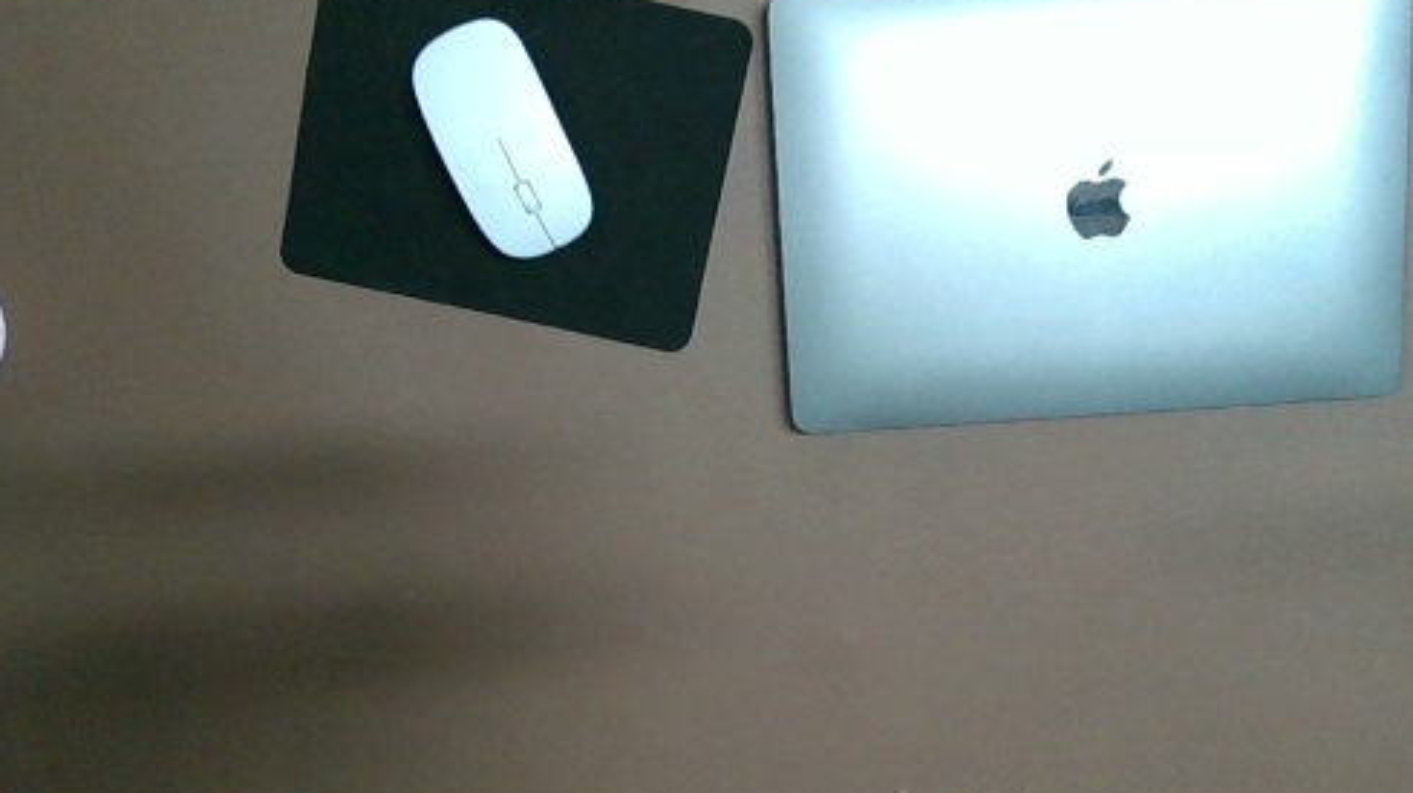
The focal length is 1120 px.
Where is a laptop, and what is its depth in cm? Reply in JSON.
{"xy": [1077, 191], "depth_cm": 53.6}
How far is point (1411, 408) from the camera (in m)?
0.56
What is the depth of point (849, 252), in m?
0.54
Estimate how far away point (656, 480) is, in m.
0.57
